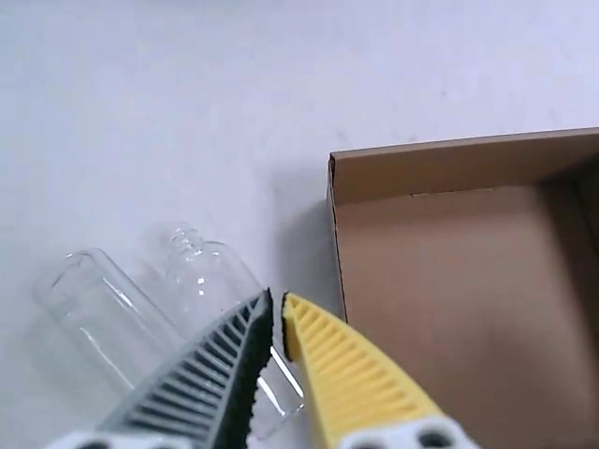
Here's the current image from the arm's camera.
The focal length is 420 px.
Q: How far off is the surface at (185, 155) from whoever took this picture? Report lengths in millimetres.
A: 270
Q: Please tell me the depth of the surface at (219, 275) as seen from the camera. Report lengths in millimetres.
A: 240
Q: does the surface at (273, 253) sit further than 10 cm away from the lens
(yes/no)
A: yes
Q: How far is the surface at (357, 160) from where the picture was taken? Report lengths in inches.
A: 8.2
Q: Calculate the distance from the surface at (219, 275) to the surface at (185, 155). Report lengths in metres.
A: 0.083
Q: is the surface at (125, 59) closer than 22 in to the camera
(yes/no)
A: yes
